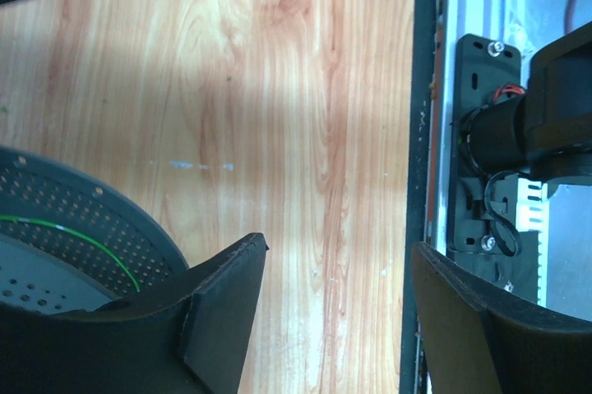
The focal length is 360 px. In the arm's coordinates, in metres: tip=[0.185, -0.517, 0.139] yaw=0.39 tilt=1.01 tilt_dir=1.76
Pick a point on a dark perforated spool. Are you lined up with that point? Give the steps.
Dark perforated spool: at (35, 188)
Going straight down, the gripper lands at: (287, 240)
Offset right in the image ≈ -0.127 m
Offset up in the image ≈ 0.022 m
Image right, in the arm's axes = (cos(yaw), sin(yaw)) = (cos(0.39), sin(0.39)) = (0.925, 0.380)
Image up, in the arm's axes = (-sin(yaw), cos(yaw)) = (-0.380, 0.925)
Move = offset right × image right + offset up × image up = -0.127 × (0.925, 0.380) + 0.022 × (-0.380, 0.925) = (-0.126, -0.028) m
Target = tip + move = (0.185, -0.517) + (-0.126, -0.028) = (0.059, -0.545) m
Length of the move = √((-0.126)² + (-0.028)²) = 0.129 m
Lined up (within 0.02 m)? 0.129 ≥ 0.02, so no
